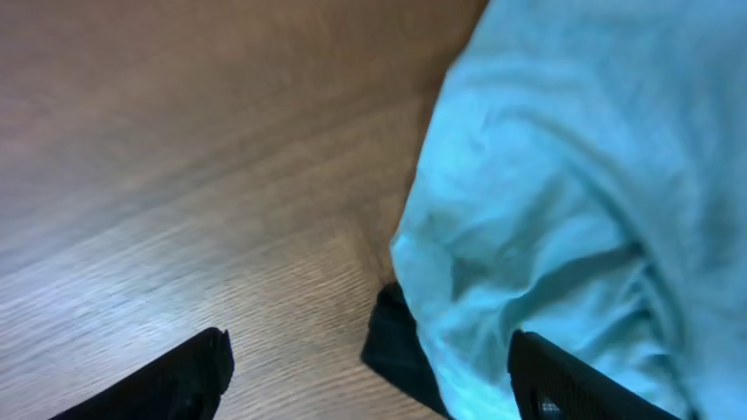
Q1. Is my end effector aligned on the aqua shirt at (560, 175) inside 4cm?
A1. Nope.

Q2. What's the forward offset of the aqua shirt at (560, 175) from the fingertips along the tool axis, in cm? A rough figure will do.
A2. Something like 10cm.

